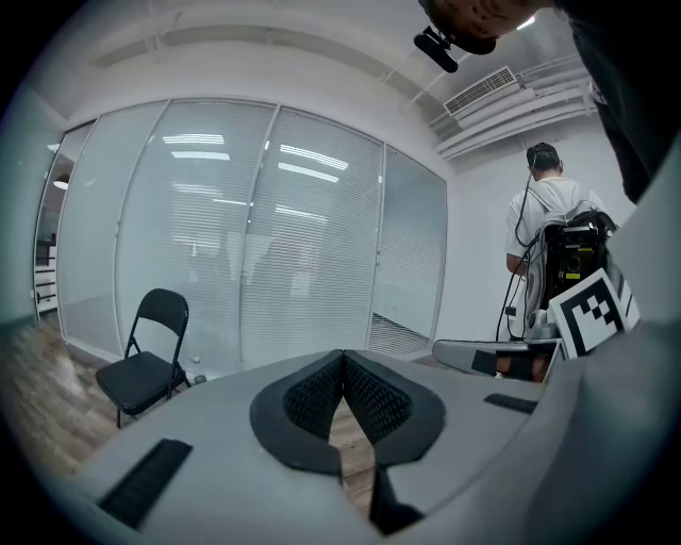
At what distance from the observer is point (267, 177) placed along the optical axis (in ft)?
3.382

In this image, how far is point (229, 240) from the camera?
3.111ft

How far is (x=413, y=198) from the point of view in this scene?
63.32 inches

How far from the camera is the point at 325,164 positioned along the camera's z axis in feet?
3.946

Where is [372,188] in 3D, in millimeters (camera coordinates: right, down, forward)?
(285, -774, 1395)

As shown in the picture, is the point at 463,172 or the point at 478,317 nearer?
the point at 478,317

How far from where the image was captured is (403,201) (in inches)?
61.02

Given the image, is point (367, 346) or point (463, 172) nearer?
point (367, 346)

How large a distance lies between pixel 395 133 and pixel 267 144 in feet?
4.758

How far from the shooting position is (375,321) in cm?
145.2

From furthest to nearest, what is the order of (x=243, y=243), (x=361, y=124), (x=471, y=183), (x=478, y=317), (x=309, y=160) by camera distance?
(x=471, y=183) → (x=478, y=317) → (x=361, y=124) → (x=309, y=160) → (x=243, y=243)

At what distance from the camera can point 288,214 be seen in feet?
3.656

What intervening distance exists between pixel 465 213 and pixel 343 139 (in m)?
1.850

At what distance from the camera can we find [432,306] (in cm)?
180.2

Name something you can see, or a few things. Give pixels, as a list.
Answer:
- glass wall (265, 234)

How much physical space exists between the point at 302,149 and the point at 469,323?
257.7 centimetres

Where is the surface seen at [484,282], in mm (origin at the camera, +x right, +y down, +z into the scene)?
(1719, 137, 1569)

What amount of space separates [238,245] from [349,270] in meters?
0.860
